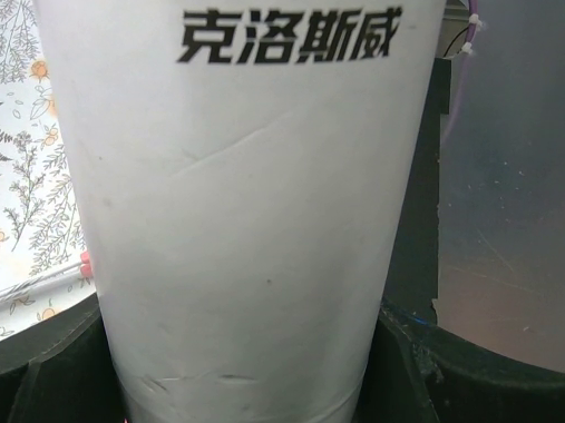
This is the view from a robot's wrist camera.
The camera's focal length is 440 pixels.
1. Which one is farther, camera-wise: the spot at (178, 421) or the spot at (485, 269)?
the spot at (485, 269)
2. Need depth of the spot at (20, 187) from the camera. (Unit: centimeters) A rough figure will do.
39 centimeters
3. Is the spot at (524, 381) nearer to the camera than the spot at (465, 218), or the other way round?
the spot at (524, 381)
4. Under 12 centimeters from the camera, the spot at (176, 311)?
yes
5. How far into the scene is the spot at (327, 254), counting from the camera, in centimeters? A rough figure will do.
7 centimeters
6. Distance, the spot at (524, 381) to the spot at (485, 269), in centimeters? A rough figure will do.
35 centimeters
